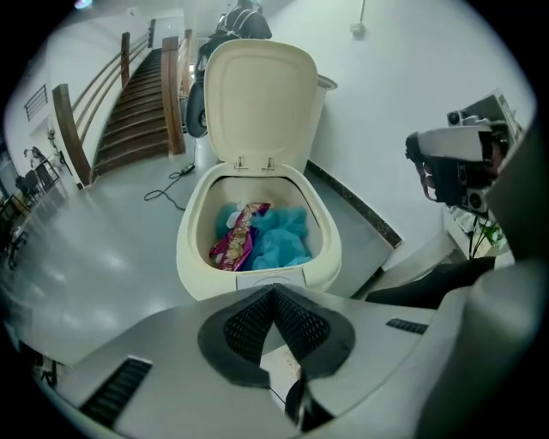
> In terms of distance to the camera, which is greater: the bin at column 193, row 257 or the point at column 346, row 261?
the point at column 346, row 261
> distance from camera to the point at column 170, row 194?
789 mm
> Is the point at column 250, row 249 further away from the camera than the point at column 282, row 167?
no
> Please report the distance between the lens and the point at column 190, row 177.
955 mm
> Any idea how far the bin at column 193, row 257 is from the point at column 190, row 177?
1125 mm
